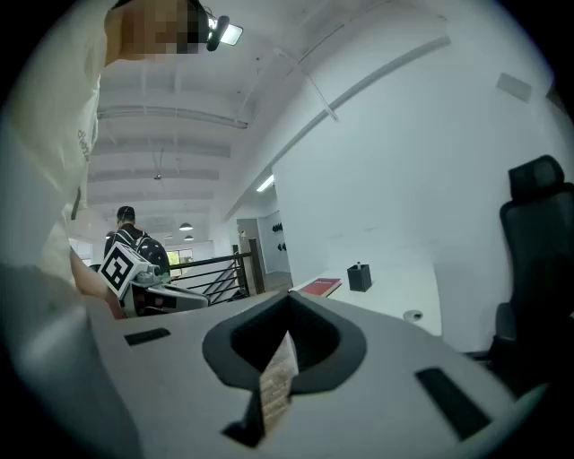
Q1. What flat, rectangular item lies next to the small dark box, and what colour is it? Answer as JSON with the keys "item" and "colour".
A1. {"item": "book or notebook", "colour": "red"}

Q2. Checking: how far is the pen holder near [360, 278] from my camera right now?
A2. About 1.9 feet

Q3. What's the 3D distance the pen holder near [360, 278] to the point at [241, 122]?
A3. About 9.7 feet

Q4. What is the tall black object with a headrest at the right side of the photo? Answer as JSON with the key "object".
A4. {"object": "office chair"}

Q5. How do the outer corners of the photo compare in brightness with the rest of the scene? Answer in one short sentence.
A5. The corners are much darker than the rest of the scene.

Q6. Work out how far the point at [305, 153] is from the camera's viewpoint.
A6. About 4.2 feet

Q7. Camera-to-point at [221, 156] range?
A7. About 9.6 feet

